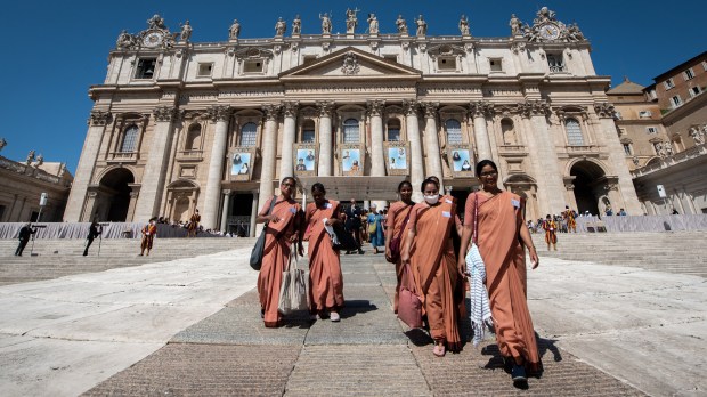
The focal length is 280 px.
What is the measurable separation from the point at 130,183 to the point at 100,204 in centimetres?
267

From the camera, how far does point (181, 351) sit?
2289 mm

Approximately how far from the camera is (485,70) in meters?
26.2

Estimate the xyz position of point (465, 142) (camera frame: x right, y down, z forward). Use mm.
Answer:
(9614, -4832, 23875)

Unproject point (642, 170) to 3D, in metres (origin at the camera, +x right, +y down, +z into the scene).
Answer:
(25.41, -2.46, 24.52)

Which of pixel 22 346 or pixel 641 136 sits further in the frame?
pixel 641 136

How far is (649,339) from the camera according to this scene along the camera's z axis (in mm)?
2545

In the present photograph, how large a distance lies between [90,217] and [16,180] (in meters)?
5.59

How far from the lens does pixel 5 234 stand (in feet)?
53.0

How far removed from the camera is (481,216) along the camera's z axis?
2.49 meters

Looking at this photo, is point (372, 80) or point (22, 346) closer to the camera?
point (22, 346)

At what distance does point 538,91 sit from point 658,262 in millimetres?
20804

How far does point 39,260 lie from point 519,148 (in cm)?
2936

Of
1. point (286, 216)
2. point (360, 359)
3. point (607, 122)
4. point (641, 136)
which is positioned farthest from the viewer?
point (641, 136)

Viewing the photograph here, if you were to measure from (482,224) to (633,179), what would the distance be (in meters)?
32.7

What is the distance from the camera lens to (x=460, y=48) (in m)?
27.0

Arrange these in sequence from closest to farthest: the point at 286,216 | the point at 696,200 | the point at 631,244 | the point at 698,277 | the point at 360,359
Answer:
the point at 360,359, the point at 286,216, the point at 698,277, the point at 631,244, the point at 696,200

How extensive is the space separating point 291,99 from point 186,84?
10.0 meters

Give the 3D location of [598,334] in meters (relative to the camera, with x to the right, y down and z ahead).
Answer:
(2.39, 1.33, 2.72)

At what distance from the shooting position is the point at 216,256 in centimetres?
1059

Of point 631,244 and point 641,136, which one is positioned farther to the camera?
point 641,136

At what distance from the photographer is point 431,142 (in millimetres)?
23250

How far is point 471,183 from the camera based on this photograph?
2280 centimetres
